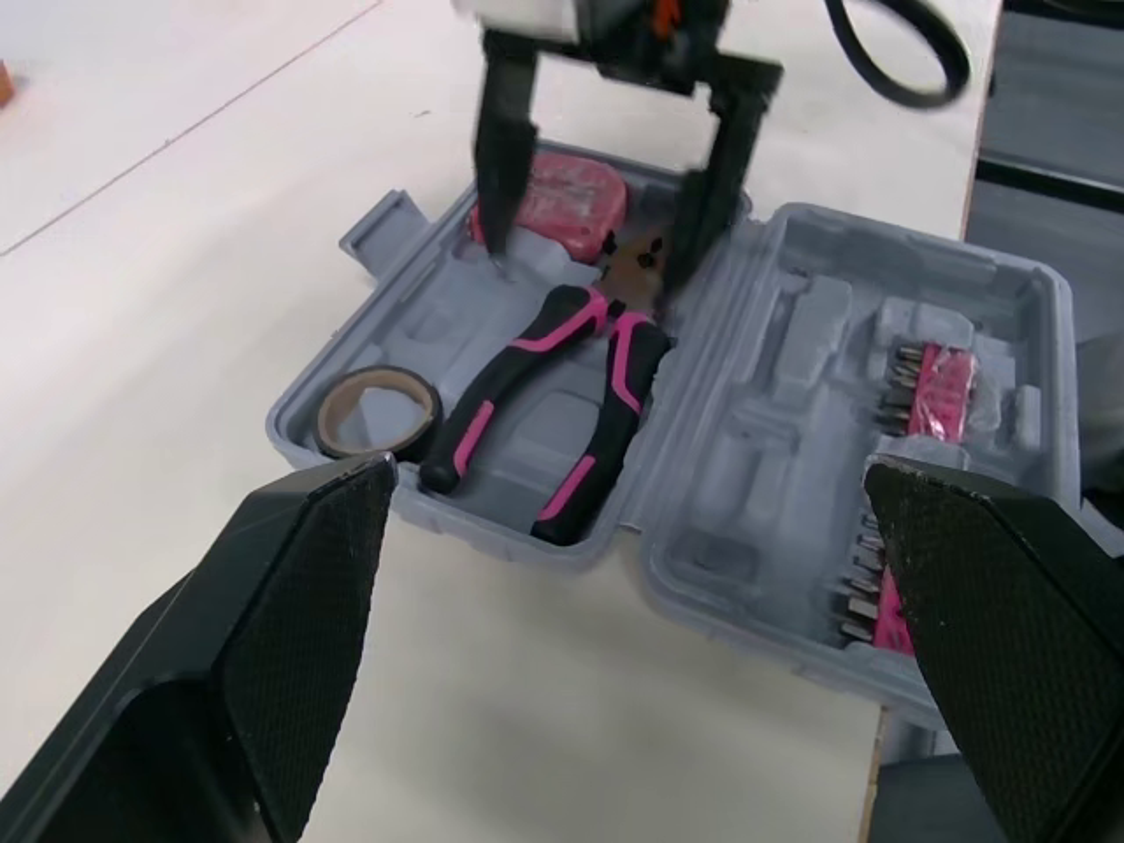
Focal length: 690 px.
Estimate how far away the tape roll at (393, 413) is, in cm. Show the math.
Real size ≈ 4.2 cm
Endpoints: (318, 408), (440, 417)
Size in the image = √((440 - 318)² + (417 - 408)²) = 122 px
Distance = focal length × real size / size in the image = 690 × 4.2 / 122 = 23.8 cm
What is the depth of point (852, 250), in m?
0.29
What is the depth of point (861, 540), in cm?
21.5
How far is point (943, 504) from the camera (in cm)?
8.5
